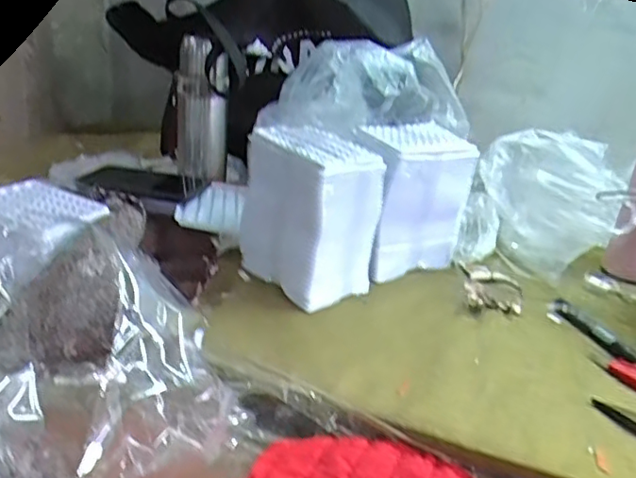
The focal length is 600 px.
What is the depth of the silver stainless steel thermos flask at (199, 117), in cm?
83.0
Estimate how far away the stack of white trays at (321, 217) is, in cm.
67.8
